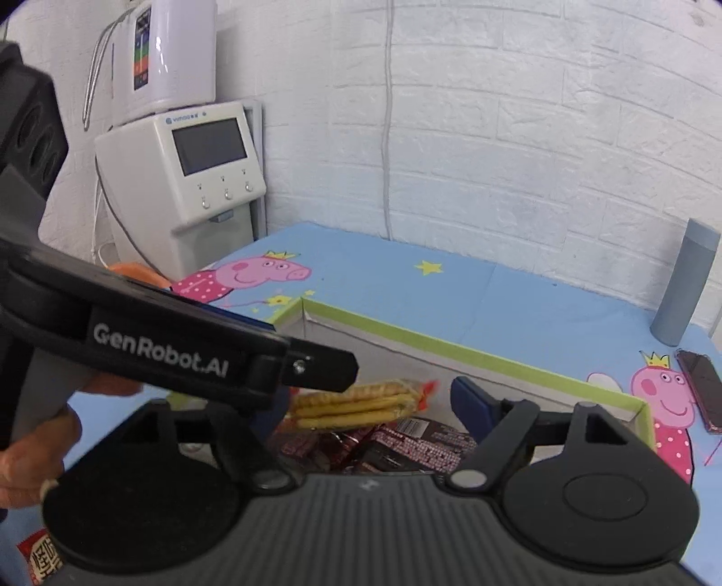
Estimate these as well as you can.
As far as I can tell, the spot at [259, 348] is 0.085 metres from the camera.
The spot at [572, 181] appears at a camera distance of 0.429 metres.
In this photo, of the spot at [546, 327] and the spot at [603, 430], the one closer to the camera is the spot at [603, 430].
Of the spot at [283, 222] and the spot at [336, 20], the more remote from the camera is the spot at [283, 222].
The range from the camera to the spot at [601, 199] is 0.416 metres.
The direct distance between the spot at [283, 222] and the spot at [546, 327] works out to 0.591 metres.
